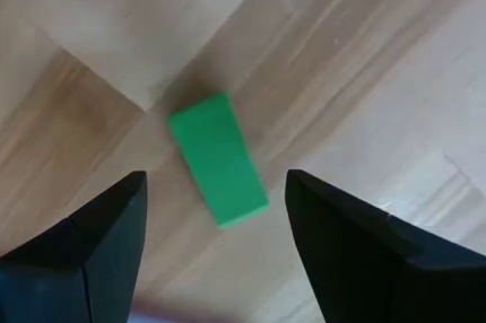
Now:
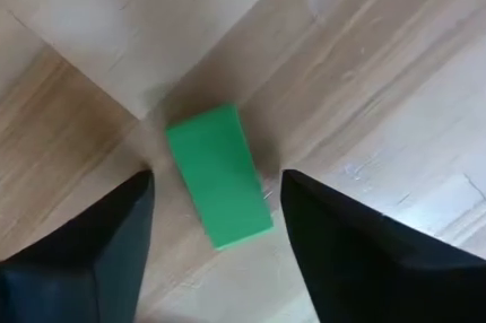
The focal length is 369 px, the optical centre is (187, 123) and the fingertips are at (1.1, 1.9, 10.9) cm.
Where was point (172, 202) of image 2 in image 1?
[176, 184]
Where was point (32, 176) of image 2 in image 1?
[54, 166]
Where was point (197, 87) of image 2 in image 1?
[193, 80]
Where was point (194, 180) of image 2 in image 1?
[196, 163]
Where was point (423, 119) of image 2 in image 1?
[393, 103]
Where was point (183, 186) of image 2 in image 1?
[187, 169]
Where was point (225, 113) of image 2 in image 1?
[219, 102]
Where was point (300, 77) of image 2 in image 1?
[282, 67]
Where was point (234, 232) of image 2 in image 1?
[234, 209]
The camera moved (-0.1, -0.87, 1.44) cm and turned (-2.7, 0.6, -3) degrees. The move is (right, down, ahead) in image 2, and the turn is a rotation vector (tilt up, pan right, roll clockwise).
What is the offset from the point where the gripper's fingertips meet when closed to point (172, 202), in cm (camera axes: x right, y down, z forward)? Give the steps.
Same point in image 1: (176, 184)
Lens distortion: small
Corrected for the turn = (176, 184) rotated by (2.7, -0.6, 3) degrees = (170, 166)
Parallax in y = 166 − 202 = -36 px
Pixels from centre = 166 − 123 = 43 px
Depth = (focal length × move down − pixels from centre × move ahead) / parallax = (369 × (-0.87) − 43 × 1.44) / (-36) = (-321.03 − 61.92) / (-36) = -382.95 / (-36) = 10.6 cm
Right of the camera = (x − centre x) × depth / focal length = (172 − 187) × 10.6 / 369 = -0.4 cm
Down from the camera = (y − centre y) × depth / focal length = (202 − 123) × 10.6 / 369 = 2.3 cm
From the fingertips = (right, down, depth) − fingertips = (-0.4, 2.3, 10.6) − (1.1, 1.9, 10.9) = (-1.5, 0.4, -0.3) cm
Between the fingers? yes
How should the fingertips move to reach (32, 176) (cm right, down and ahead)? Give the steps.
Same point in image 1: (54, 166)
Lens distortion: small
Corrected for the turn = (54, 166) rotated by (2.7, -0.6, 3) degrees = (49, 141)
Parallax in y = 141 − 176 = -35 px
Pixels from centre = 141 − 123 = 18 px
Depth = (focal length × move down − pixels from centre × move ahead) / parallax = (369 × (-0.87) − 18 × 1.44) / (-35) = (-321.03 − 25.92) / (-35) = -346.95 / (-35) = 9.9 cm
Right of the camera = (x − centre x) × depth / focal length = (32 − 187) × 9.9 / 369 = -4.2 cm
Down from the camera = (y − centre y) × depth / focal length = (176 − 123) × 9.9 / 369 = 1.4 cm
From the fingertips = (right, down, depth) − fingertips = (-4.2, 1.4, 9.9) − (1.1, 1.9, 10.9) = (-5.3, -0.5, -1.0) cm
Between the fingers? no
